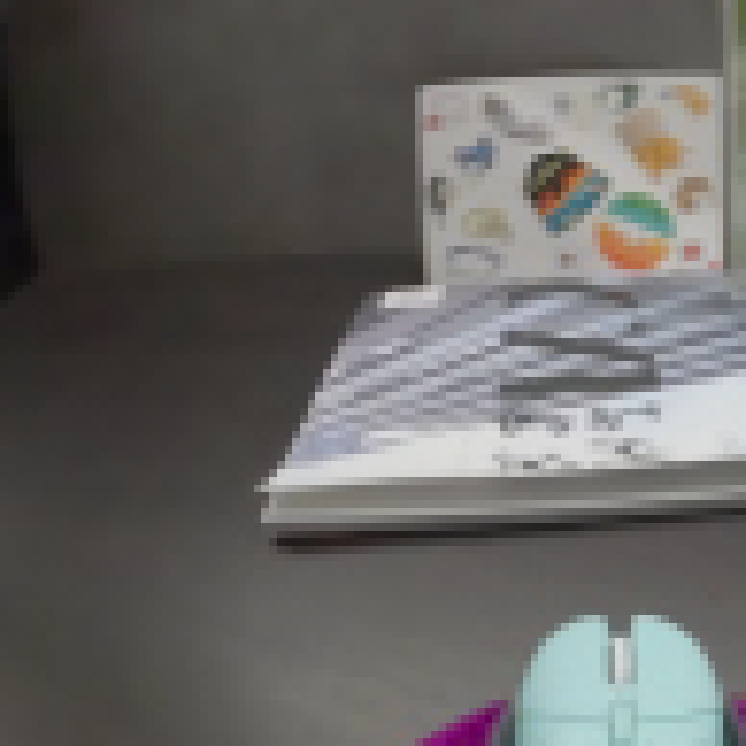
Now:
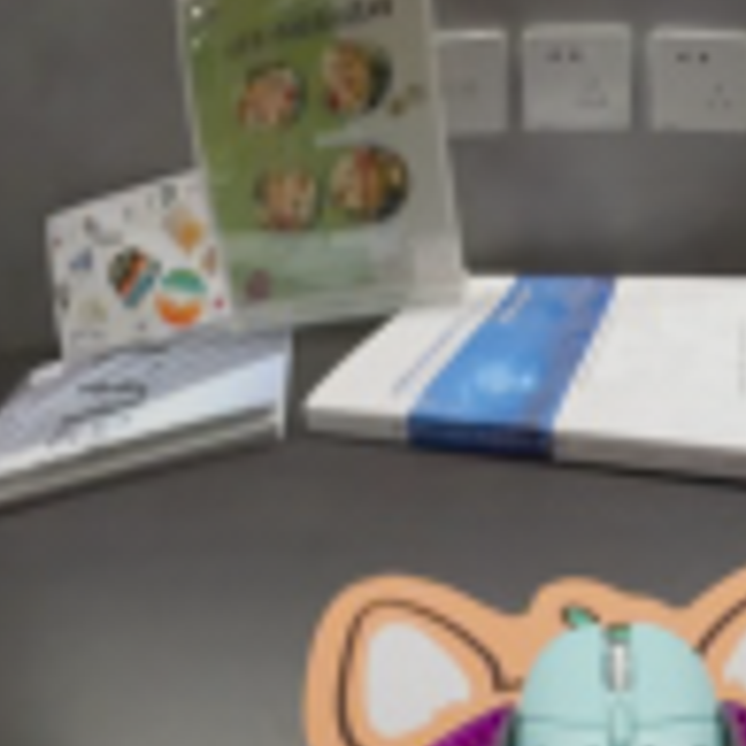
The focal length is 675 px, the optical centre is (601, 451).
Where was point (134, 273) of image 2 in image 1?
[564, 186]
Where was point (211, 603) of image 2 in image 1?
out of view
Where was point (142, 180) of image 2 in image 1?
[576, 68]
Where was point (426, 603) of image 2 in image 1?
out of view
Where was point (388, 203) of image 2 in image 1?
out of view
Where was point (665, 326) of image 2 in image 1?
out of view
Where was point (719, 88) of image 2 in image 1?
out of view
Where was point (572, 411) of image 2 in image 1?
out of view
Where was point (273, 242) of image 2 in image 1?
out of view
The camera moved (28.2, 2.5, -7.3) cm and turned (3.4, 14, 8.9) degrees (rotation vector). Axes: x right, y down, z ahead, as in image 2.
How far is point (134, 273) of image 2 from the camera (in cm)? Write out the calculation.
Same point in image 1: (564, 186)
Lens distortion: too large to triangulate
Depth by eye: about 50.5 cm
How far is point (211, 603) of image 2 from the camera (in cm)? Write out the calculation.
Same point in image 1: out of view, so can't triangulate
Depth by eye: about 27.0 cm
